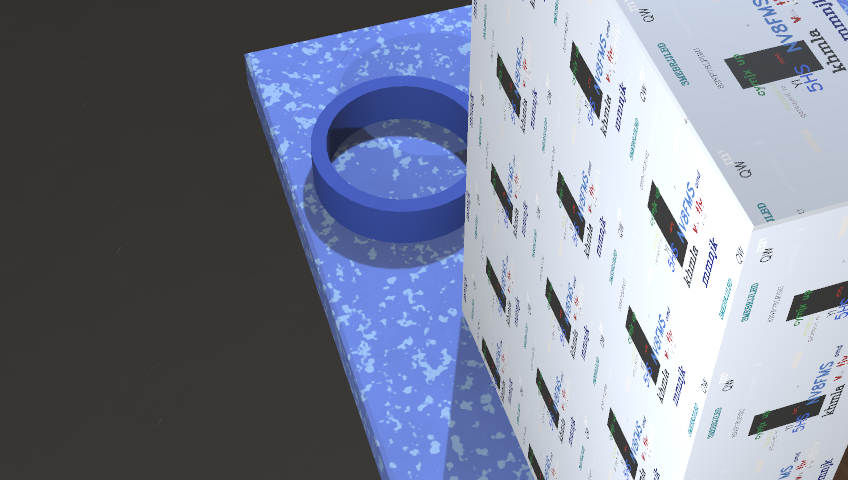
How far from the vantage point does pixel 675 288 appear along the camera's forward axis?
0.408 m

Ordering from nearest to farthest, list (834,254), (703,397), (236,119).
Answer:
(834,254), (703,397), (236,119)

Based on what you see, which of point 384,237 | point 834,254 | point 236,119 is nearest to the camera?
point 834,254

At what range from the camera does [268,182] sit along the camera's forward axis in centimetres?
192.5

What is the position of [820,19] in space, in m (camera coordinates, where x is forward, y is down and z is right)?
(0.394, -0.059, 0.107)

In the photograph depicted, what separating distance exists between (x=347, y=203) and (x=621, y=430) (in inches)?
9.85

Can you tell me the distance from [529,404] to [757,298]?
0.787ft

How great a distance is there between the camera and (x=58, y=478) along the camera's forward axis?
64.92 inches

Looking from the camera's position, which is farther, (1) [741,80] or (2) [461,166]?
(2) [461,166]

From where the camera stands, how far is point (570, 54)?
1.456ft

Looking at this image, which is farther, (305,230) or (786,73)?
(305,230)

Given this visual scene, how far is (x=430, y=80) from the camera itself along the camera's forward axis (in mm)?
749

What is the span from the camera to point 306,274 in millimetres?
1830

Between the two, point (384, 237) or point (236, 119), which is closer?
point (384, 237)

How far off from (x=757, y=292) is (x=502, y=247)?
0.217 m

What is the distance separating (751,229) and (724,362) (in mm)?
57

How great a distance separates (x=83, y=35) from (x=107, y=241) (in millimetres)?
389

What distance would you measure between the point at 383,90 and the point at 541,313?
0.761ft

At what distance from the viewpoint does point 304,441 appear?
1.679 m

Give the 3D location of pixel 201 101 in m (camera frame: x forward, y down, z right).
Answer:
(2.018, -0.191, -0.307)

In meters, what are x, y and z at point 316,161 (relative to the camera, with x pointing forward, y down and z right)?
(0.714, -0.038, -0.053)

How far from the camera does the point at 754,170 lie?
36.0cm

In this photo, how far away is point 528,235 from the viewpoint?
540mm
